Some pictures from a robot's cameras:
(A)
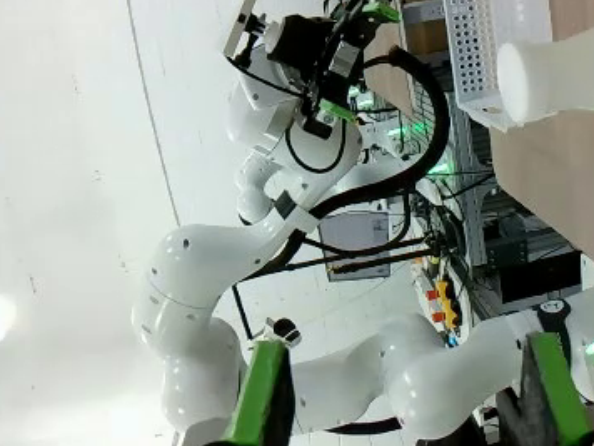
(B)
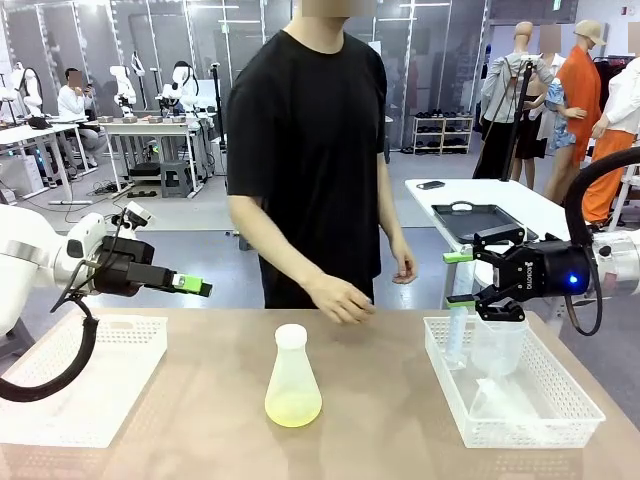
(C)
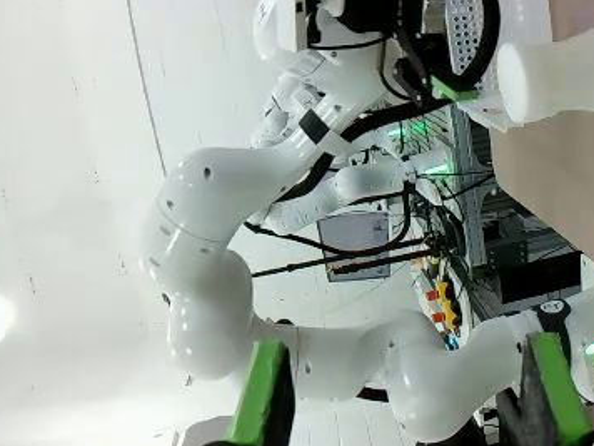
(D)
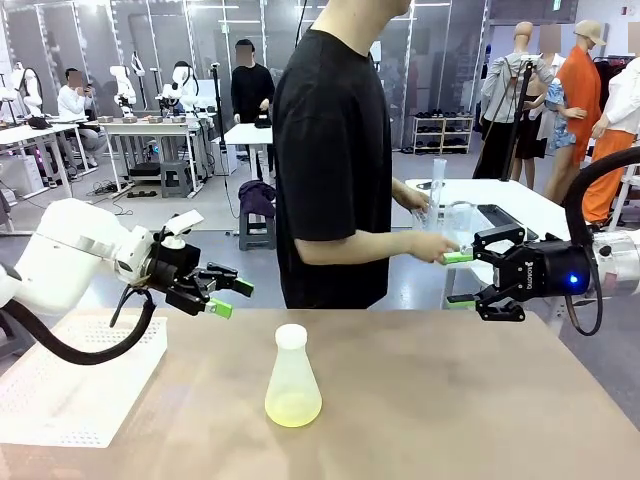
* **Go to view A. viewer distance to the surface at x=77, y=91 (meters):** 4.05
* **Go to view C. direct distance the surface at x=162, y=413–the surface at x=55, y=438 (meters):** 0.80
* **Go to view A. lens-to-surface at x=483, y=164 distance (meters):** 1.82
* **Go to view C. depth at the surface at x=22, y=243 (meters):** 4.38
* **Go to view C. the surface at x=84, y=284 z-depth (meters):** 4.55
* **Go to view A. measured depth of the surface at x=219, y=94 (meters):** 4.17
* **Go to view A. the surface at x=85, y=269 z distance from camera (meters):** 4.51
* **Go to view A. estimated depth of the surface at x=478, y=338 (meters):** 0.85
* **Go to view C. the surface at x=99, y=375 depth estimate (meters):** 4.37
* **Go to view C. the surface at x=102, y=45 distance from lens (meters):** 3.97
